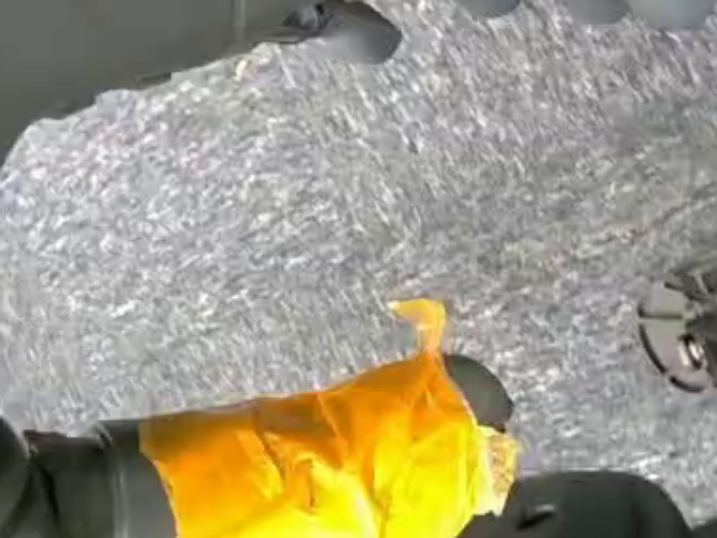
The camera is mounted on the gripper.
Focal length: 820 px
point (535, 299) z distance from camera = 27.2 inches
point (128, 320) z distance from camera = 40.4 inches
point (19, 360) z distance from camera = 46.3 inches
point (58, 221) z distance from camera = 41.5 inches
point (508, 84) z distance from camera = 25.6 inches
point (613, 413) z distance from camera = 26.7 inches
